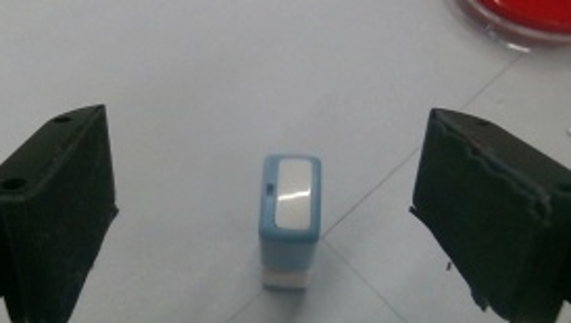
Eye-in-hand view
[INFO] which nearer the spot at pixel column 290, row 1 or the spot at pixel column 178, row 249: the spot at pixel column 178, row 249
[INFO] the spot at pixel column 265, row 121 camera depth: 0.188 m
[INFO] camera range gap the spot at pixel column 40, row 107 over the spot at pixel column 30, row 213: 0.120 m
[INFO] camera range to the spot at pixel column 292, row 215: 0.107 m
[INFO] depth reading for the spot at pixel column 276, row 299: 0.156 m
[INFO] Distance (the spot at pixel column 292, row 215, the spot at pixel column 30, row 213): 0.058 m
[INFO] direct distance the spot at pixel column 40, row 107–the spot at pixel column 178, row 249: 0.092 m
